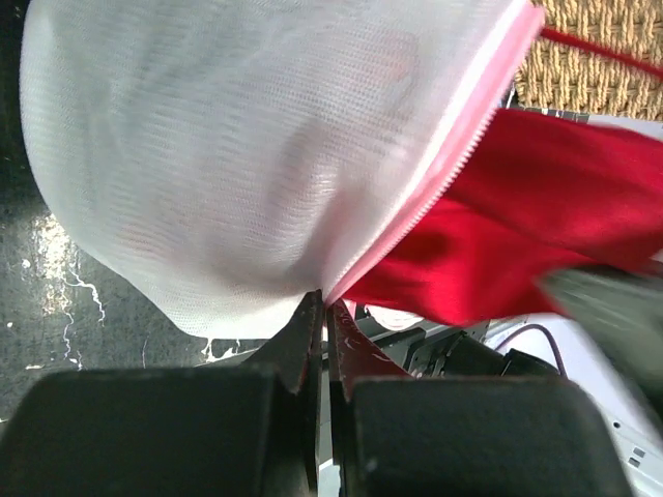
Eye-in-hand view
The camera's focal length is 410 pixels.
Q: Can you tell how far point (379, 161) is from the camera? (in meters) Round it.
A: I'd estimate 0.11 meters.
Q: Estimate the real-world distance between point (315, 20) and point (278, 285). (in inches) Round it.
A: I'd say 3 inches.
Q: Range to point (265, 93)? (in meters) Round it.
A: Approximately 0.12 meters.
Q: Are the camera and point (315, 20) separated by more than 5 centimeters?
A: Yes
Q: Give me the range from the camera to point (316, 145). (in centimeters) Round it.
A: I'd say 12 centimeters.
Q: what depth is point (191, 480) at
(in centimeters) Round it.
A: 3 centimeters from the camera.
